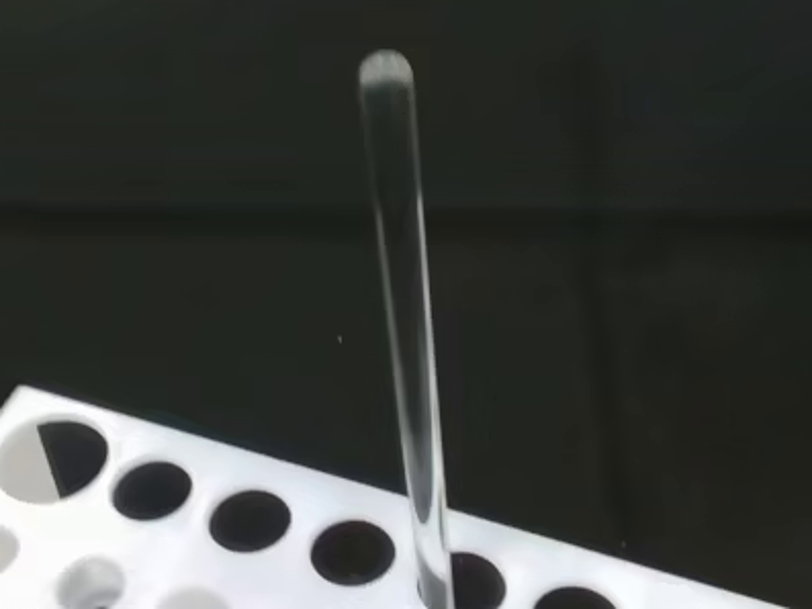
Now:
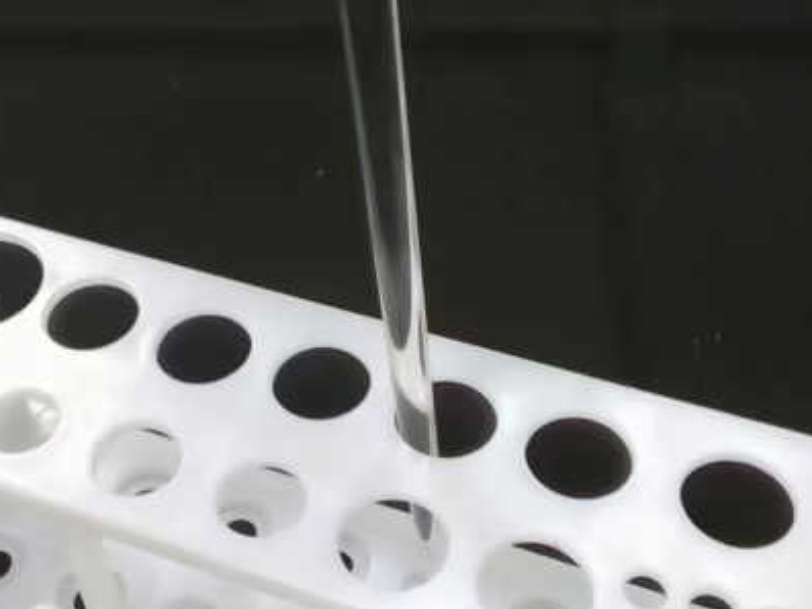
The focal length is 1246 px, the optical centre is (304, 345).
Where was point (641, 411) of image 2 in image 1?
[631, 582]
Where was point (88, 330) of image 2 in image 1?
[145, 499]
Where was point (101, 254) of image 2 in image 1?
[158, 433]
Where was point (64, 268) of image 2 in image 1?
[127, 446]
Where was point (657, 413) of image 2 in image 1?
[645, 585]
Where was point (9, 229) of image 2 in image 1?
[77, 410]
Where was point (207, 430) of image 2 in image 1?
[253, 594]
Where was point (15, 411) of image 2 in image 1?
[85, 577]
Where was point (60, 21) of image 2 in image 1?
[103, 196]
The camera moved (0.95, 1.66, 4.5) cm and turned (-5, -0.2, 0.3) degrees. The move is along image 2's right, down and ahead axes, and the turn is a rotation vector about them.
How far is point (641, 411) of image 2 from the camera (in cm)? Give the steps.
Match in image 1: (631, 582)
Lens distortion: small
With the camera's turn undone = (631, 582) rotated by (5, 0.2, -0.3) degrees = (632, 469)
Parallax in y = 469 - 411 = 58 px
Pixels from centre = 469 - 345 = 124 px
Depth = (focal length * move down - pixels from centre * move ahead) / parallax = (1246 * 1.66 - 124 * 4.5) / 58 = (2068.36 - 558) / 58 = 1510.36 / 58 = 26.0 cm
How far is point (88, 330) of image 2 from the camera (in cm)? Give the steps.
Match in image 1: (145, 499)
Lens distortion: small
With the camera's turn undone = (145, 499) rotated by (5, 0.2, -0.3) degrees = (151, 390)
Parallax in x = 151 - 88 = 63 px
Pixels from centre = 151 - 304 = -153 px
Depth = (focal length * move right - pixels from centre * move ahead) / parallax = (1246 * 0.95 - (-153) * 4.5) / 63 = (1183.7 - (-688.5)) / 63 = 1872.2 / 63 = 29.7 cm
